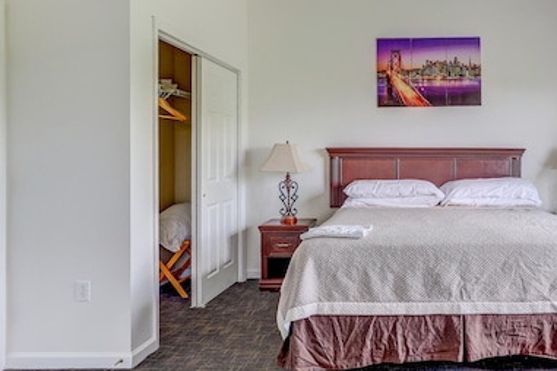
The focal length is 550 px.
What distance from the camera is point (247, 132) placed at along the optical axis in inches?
214

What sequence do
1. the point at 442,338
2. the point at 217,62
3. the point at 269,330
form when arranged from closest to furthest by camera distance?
the point at 442,338
the point at 269,330
the point at 217,62

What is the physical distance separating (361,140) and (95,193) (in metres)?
2.87

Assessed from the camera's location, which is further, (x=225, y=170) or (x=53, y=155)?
(x=225, y=170)

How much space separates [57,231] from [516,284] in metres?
2.48

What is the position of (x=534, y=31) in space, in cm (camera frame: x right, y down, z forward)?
(240, -144, 510)

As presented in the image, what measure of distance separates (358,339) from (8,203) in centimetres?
206

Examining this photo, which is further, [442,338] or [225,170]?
[225,170]

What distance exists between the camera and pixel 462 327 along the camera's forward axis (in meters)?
2.77

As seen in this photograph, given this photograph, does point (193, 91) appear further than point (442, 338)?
Yes

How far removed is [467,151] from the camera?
508 cm

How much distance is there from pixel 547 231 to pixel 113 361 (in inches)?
100

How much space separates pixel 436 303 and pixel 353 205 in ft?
6.73

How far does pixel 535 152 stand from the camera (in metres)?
5.07

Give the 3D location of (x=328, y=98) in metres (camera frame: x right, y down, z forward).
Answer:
(0.48, -0.83, 5.34)

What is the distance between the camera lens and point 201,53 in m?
4.23

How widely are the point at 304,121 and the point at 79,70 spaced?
8.57ft

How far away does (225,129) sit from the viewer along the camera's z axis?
16.2 ft

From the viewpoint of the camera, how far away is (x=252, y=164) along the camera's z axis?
547 centimetres

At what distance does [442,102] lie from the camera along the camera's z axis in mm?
5192

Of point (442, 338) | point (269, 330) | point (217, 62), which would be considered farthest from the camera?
point (217, 62)

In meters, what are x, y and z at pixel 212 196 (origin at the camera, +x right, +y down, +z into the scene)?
(-0.53, 0.09, 4.60)

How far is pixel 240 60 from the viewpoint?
5251 mm
